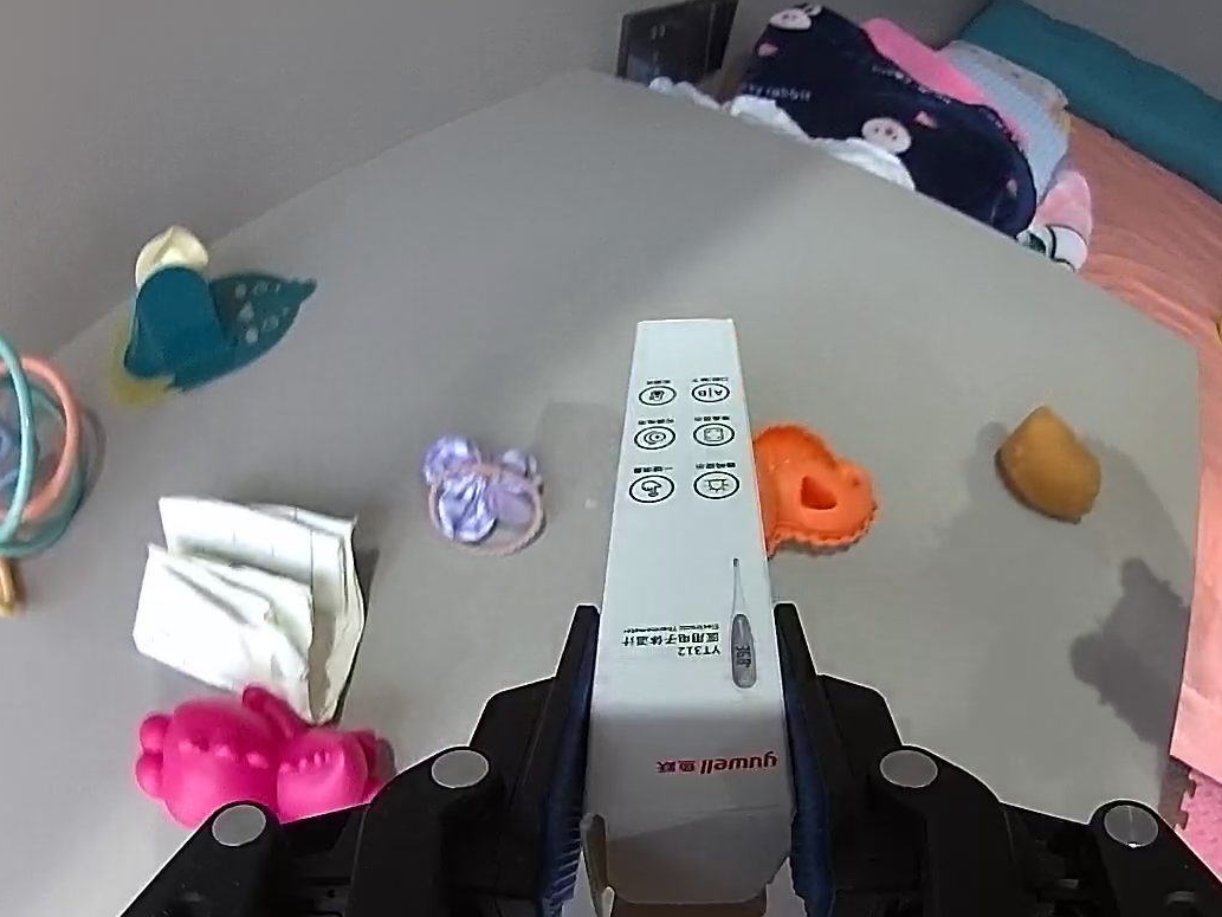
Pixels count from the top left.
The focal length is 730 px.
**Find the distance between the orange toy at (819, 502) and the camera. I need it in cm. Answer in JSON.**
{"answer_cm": 24.1}

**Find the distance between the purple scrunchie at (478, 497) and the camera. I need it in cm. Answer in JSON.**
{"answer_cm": 22.8}

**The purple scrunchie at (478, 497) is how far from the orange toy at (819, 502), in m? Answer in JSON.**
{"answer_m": 0.112}

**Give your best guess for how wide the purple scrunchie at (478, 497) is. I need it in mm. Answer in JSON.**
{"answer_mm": 37}

